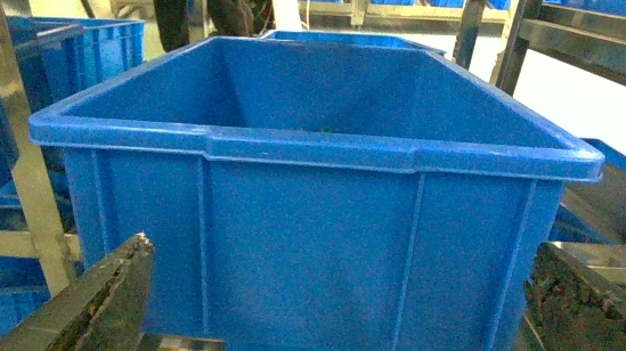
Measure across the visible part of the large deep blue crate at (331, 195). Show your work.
Actual span ≈ 31.4 cm
Opposite edges: (69, 175), (554, 213)
Span in the image = √((554 − 69)² + (213 − 175)²) = 486 px
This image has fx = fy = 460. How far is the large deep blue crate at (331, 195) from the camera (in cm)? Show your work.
Distance from the camera = focal length × actual span ÷ span in the image = 460 × 31.4 ÷ 486 = 29.7 cm
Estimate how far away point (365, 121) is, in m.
0.749
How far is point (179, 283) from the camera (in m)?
0.323
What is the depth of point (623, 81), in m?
0.763
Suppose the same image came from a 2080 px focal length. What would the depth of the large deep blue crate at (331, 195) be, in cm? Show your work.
Distance from the camera = focal length × actual span ÷ span in the image = 2080 × 31.4 ÷ 486 = 134.4 cm
